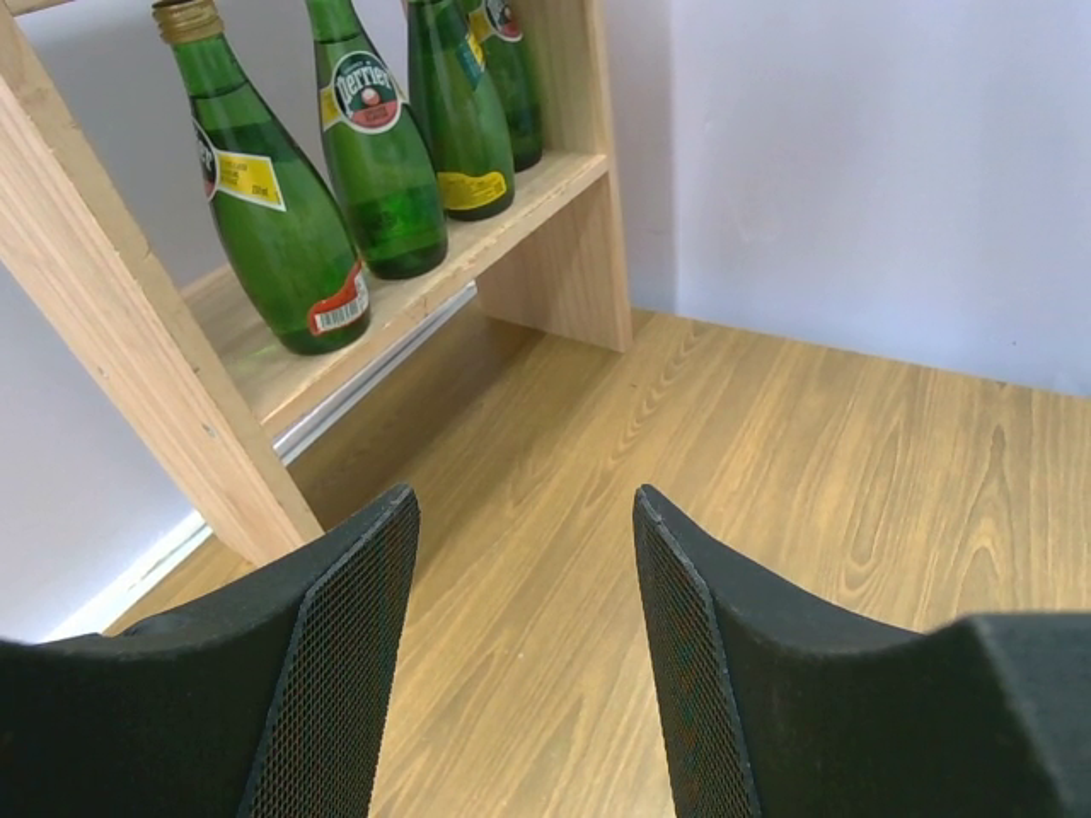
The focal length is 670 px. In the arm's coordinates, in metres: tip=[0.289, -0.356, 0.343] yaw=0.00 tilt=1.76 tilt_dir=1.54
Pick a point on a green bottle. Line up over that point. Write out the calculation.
Green bottle: pixel (452, 92)
Going straight down, the gripper lands: below the picture
Gap right in the picture ~ -0.059 m
Gap up in the picture ~ 0.392 m
Picture right, in the arm's axes = (cos(yaw), sin(yaw)) = (cos(0.00), sin(0.00)) = (1.000, 0.000)
Picture up, in the arm's axes = (-sin(yaw), cos(yaw)) = (0.000, 1.000)
Move = gap right * picture right + gap up * picture up = -0.059 * (1.000, 0.000) + 0.392 * (0.000, 1.000) = (-0.059, 0.392) m
Target = tip + move = (0.289, -0.356) + (-0.059, 0.392) = (0.230, 0.036) m
Distance to move = sqrt((-0.059)**2 + 0.392**2) = 0.396 m
Lined up before moving (within 0.02 m)? 0.396 >= 0.02, so no
